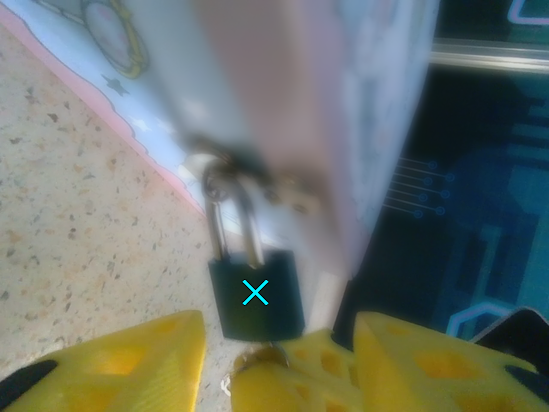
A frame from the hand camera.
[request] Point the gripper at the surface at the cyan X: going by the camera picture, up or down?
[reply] up
